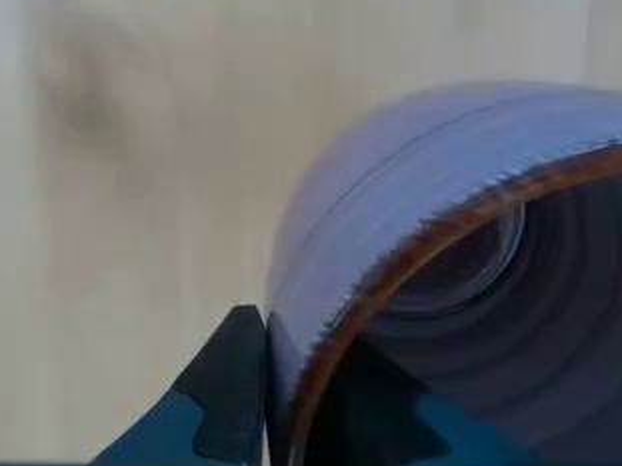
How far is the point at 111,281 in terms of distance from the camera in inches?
8.64

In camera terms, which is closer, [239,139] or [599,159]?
[599,159]

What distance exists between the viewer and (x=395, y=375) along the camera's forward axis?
0.265ft

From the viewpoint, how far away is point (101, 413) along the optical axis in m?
0.232

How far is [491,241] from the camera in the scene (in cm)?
15.6

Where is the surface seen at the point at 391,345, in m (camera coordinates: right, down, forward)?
(0.017, 0.025, 0.150)

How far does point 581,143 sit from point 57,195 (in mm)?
172

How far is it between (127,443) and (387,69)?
0.184 m

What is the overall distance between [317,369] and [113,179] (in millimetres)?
153

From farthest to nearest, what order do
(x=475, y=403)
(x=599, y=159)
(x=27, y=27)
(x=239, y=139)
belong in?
(x=239, y=139)
(x=27, y=27)
(x=475, y=403)
(x=599, y=159)

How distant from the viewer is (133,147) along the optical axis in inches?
8.22

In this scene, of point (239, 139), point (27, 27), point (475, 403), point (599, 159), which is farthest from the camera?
point (239, 139)

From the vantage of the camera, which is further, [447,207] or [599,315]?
[599,315]

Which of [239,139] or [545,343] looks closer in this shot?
[545,343]

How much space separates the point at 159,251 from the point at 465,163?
0.153 m

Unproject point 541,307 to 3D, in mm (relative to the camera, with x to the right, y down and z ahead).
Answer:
(49, 16, 150)

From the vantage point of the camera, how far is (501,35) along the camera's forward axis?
22.9 centimetres

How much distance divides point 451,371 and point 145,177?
118mm

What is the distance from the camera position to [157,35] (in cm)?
20.1

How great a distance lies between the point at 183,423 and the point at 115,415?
18.6 centimetres

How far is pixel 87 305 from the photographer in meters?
0.220

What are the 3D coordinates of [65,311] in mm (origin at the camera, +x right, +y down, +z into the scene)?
(-87, 28, 218)

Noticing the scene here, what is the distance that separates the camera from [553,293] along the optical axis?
14.9 centimetres
